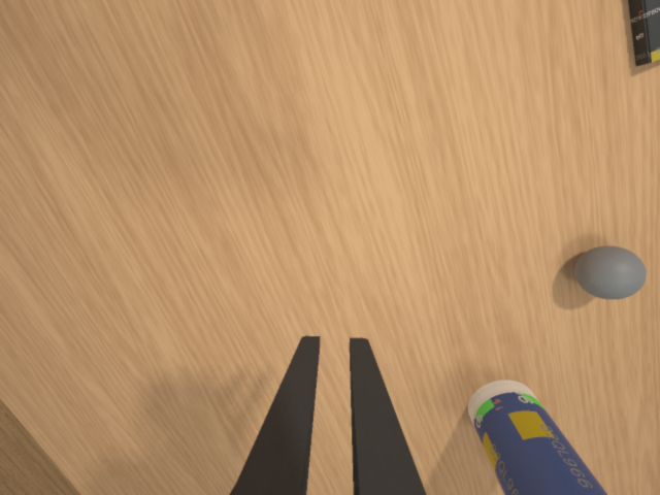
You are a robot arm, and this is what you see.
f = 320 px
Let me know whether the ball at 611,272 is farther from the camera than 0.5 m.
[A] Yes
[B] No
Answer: [B] No
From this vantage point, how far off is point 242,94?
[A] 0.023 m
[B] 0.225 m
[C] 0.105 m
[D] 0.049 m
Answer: [B] 0.225 m
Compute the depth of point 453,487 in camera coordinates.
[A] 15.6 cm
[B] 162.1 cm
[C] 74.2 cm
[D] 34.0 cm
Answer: [D] 34.0 cm
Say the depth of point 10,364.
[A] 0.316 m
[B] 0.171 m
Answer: [A] 0.316 m
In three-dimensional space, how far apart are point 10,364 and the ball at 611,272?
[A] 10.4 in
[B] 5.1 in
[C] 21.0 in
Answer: [C] 21.0 in
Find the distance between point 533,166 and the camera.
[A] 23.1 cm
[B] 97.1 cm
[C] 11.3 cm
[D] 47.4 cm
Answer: [A] 23.1 cm
